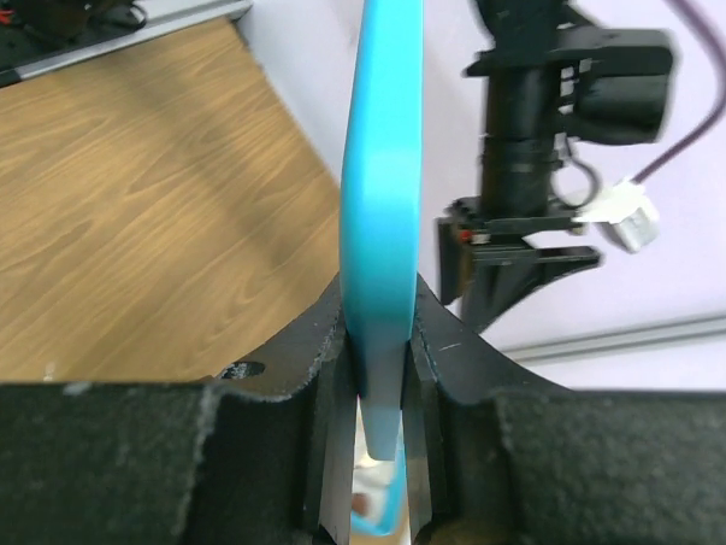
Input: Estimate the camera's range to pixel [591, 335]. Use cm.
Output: It's about 71.1 centimeters away.
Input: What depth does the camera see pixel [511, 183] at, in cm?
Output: Looks like 33.8 centimeters.
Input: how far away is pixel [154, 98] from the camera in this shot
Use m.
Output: Estimated at 0.570 meters.
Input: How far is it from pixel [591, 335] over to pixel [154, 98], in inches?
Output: About 26.9 inches.
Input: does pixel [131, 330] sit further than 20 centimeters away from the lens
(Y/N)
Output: Y
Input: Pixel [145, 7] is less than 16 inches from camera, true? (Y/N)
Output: N
